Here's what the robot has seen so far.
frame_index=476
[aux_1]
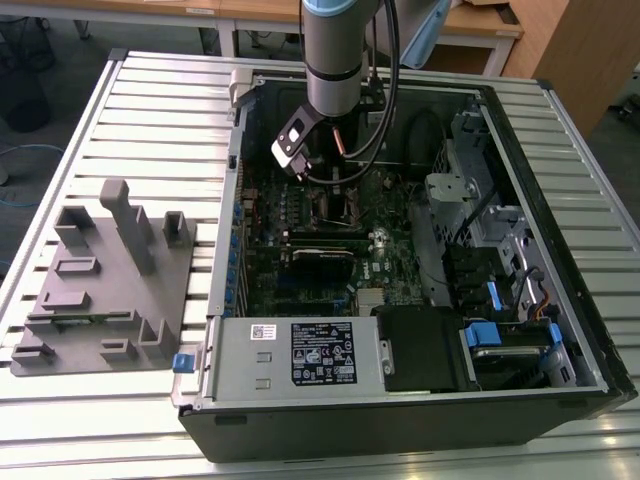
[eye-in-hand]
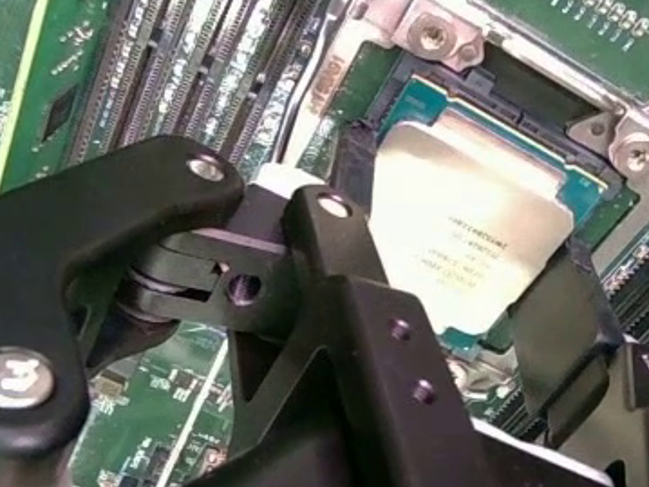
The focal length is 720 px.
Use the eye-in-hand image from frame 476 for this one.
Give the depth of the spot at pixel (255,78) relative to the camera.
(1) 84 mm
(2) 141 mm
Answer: 2
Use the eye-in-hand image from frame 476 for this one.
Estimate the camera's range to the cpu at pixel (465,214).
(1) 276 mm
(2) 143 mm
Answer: 2
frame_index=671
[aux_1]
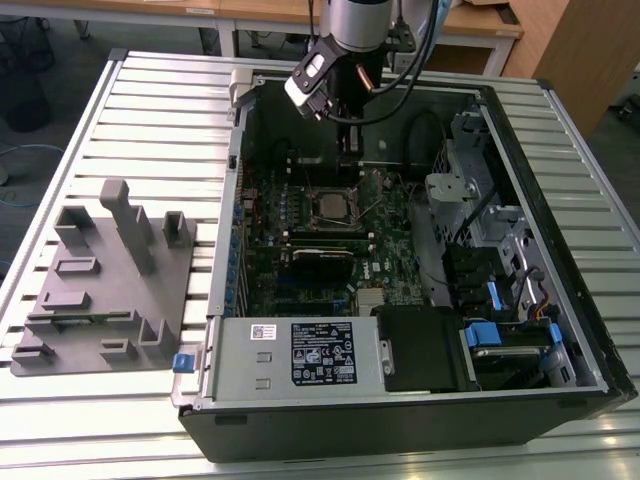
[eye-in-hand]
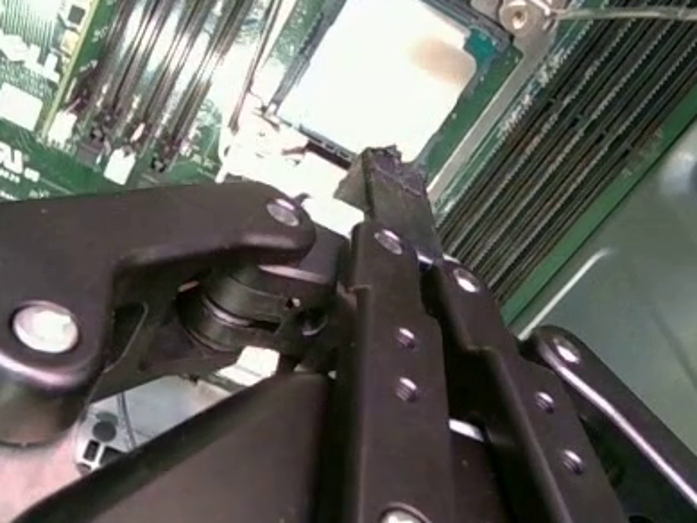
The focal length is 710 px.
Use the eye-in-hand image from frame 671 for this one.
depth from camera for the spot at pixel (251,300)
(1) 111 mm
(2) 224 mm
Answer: 1
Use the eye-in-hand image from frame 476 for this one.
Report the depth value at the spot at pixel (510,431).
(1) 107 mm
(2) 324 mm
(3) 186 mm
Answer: 3
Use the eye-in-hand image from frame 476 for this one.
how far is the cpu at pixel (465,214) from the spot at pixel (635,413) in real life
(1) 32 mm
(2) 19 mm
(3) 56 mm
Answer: 3
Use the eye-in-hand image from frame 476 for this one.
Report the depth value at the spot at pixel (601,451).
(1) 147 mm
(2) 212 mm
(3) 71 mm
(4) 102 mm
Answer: 4
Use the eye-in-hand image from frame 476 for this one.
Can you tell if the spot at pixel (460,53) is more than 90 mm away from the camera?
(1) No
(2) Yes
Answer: 2
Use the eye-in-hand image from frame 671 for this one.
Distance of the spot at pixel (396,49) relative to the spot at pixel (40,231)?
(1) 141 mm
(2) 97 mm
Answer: 1
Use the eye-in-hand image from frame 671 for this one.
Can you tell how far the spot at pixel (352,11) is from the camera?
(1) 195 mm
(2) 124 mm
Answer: 1
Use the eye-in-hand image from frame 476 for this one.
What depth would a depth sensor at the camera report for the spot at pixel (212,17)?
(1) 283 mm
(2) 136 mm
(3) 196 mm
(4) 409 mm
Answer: 2
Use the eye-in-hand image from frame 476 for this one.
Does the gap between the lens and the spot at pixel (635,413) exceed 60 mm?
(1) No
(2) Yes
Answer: 2
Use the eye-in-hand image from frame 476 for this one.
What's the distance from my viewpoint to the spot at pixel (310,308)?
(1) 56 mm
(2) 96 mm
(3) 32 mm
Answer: 2
